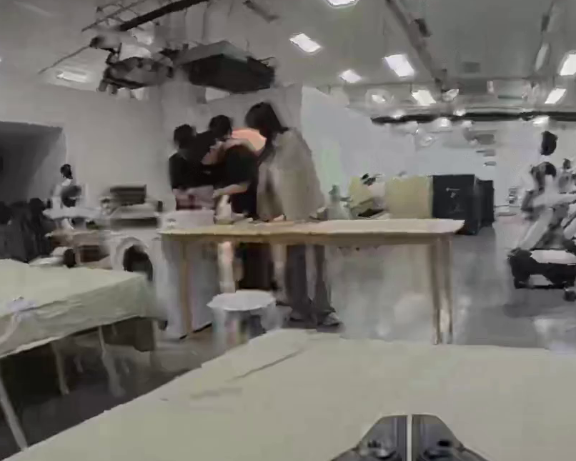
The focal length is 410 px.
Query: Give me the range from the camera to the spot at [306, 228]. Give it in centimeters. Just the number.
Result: 228.8
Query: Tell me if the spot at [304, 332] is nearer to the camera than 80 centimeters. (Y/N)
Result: N
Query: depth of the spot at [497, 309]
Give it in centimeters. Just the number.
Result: 293.2
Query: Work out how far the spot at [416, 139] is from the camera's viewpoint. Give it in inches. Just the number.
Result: 302.0
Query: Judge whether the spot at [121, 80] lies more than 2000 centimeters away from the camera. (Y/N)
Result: N
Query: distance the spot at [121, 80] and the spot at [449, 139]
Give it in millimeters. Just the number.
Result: 6461
